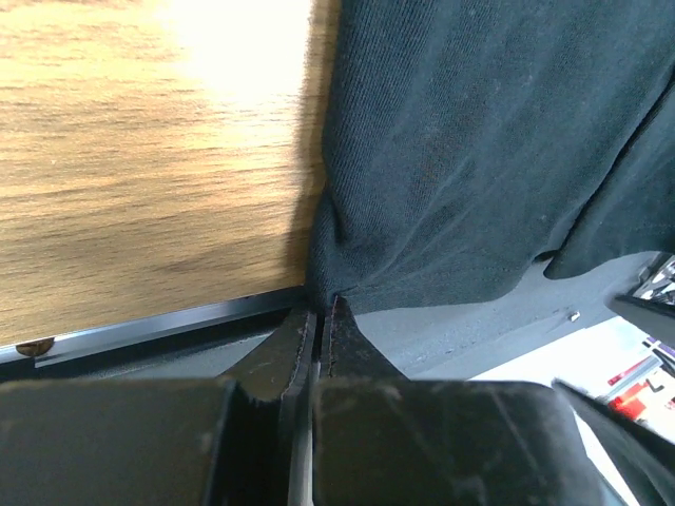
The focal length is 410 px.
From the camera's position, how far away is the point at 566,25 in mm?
105

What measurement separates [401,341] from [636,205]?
0.478 feet

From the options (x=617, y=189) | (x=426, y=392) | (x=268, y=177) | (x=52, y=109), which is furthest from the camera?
(x=617, y=189)

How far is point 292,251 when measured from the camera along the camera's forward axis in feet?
0.383

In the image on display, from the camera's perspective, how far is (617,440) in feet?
0.625

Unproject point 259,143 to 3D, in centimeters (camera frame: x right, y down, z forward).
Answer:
(-1.7, -2.4, 8.7)

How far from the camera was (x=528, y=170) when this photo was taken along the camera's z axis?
146 millimetres

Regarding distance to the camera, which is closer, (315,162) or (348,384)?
(348,384)

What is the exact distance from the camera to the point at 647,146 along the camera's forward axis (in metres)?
0.172

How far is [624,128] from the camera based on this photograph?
15.7cm

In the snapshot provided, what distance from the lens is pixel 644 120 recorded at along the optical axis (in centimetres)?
16.1

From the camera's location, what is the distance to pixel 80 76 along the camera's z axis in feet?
0.208

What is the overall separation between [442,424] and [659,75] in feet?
0.561

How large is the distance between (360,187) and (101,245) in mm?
59

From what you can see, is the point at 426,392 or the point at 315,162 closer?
the point at 426,392

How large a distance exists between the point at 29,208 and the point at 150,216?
0.021m

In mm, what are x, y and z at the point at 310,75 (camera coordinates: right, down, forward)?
(-6, -37, 82)

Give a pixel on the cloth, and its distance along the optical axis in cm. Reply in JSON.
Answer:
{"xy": [475, 158], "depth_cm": 12.3}
